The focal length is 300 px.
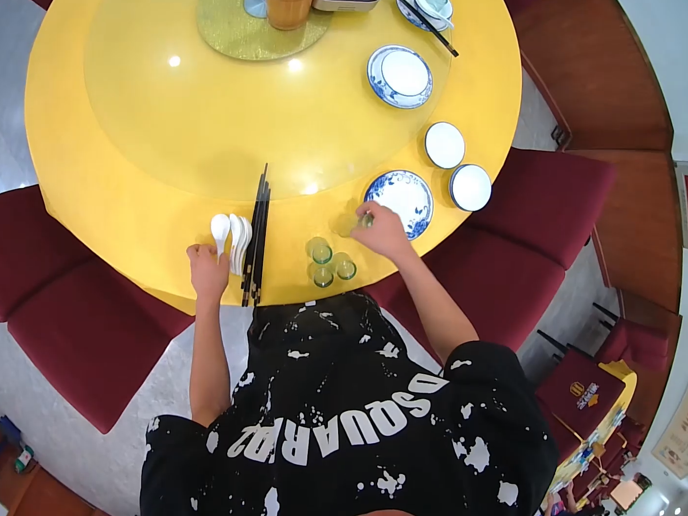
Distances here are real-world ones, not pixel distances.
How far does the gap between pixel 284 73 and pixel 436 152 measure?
1.286ft

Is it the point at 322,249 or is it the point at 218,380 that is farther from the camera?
the point at 322,249

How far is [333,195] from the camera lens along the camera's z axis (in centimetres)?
66.2

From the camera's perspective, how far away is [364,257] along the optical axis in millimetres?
716

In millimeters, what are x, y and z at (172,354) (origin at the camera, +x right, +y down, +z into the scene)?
(-995, 582, 1505)

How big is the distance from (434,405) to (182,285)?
0.618 meters

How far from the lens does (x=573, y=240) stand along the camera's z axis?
2.104ft

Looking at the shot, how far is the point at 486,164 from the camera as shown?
2.352 ft

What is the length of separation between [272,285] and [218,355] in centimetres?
23.0

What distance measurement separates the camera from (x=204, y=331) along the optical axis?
0.499m

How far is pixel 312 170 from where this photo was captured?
2.094ft

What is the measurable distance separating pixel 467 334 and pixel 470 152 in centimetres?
47.5

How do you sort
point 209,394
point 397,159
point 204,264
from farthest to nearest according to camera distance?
point 397,159 → point 204,264 → point 209,394

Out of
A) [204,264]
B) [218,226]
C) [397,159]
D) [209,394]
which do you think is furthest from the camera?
[397,159]

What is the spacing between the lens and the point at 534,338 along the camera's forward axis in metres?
2.002

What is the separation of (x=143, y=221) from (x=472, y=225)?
0.874 meters

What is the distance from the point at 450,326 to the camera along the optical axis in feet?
1.539

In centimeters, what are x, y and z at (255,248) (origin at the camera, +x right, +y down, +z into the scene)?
(-19.5, -2.0, 65.0)

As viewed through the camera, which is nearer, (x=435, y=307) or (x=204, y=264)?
(x=435, y=307)

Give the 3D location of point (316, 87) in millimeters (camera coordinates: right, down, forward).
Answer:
(-56, -380, 595)

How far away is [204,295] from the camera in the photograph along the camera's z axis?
53.0 centimetres

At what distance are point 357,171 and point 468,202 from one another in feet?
0.901

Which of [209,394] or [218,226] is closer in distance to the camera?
[209,394]
